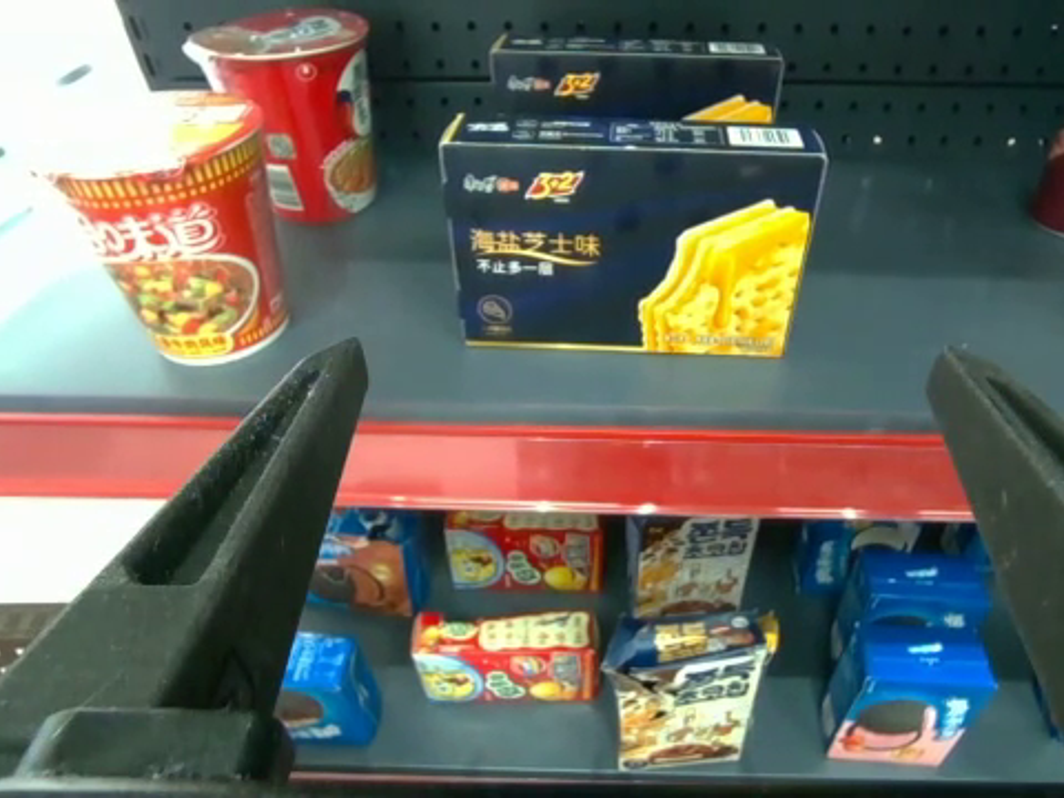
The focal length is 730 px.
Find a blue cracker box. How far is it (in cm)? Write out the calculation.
Pixel: (912, 686)
Opposite edges: (828, 692), (990, 699)
Size in the image = √((990 - 828)² + (699 - 692)²) = 162 px
Actual size ≈ 11.6 cm
Distance from the camera = focal length · actual size / size in the image = 730 · 11.6 / 162 = 52.3 cm
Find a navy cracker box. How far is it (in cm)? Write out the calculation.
Pixel: (630, 220)
Opposite edges: (452, 228), (808, 243)
Size in the image = √((808 - 452)² + (243 - 228)²) = 356 px
Actual size ≈ 15.1 cm
Distance from the camera = focal length · actual size / size in the image = 730 · 15.1 / 356 = 31.0 cm
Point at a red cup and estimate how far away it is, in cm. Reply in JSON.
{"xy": [282, 56], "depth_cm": 37.5}
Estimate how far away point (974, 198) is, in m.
0.49
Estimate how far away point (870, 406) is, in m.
0.32
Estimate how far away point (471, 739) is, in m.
0.60
